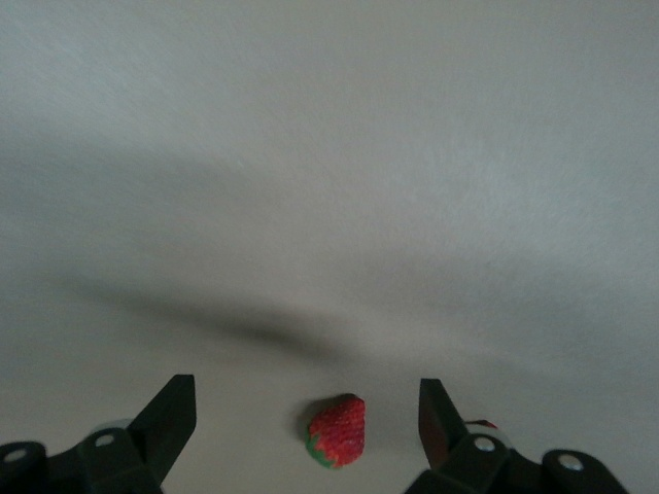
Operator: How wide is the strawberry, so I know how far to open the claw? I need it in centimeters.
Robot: Approximately 3.0 centimeters
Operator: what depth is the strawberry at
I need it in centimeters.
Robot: Approximately 21.0 centimeters
